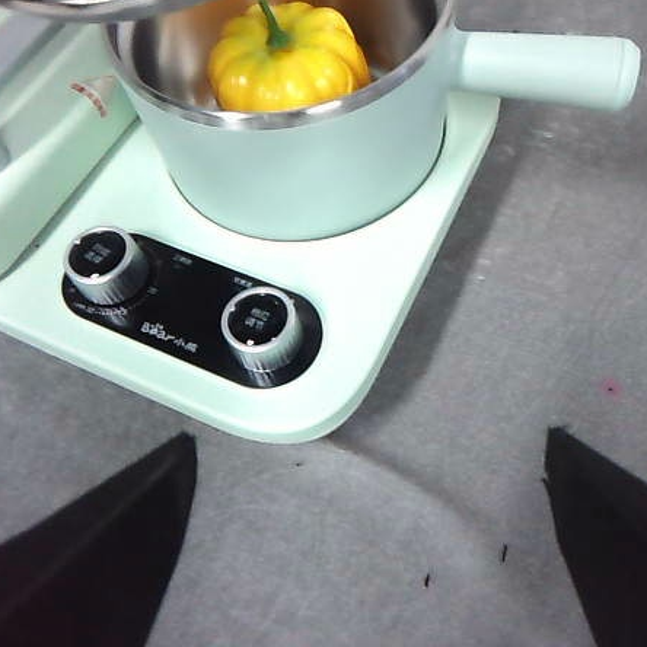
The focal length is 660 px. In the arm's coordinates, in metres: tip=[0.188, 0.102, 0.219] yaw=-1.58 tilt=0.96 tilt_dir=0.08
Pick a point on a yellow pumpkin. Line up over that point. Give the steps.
Yellow pumpkin: pixel (286, 59)
Going straight down, the gripper lands at: (424, 614)
Gap right in the image ≈ -0.051 m
Gap up in the image ≈ 0.227 m
Image right, in the arm's axes = (cos(yaw), sin(yaw)) = (cos(-1.58), sin(-1.58)) = (-0.009, -1.000)
Image up, in the arm's axes = (-sin(yaw), cos(yaw)) = (1.000, -0.009)
Move = gap right · image right + gap up · image up = -0.051 · (-0.009, -1.000) + 0.227 · (1.000, -0.009) = (0.227, 0.049) m
Target = tip + move = (0.188, 0.102) + (0.227, 0.049) = (0.415, 0.151) m
Length of the move = √(0.227² + 0.049²) = 0.232 m
Already lined up (within 0.02 m)? 0.232 ≥ 0.02, so no
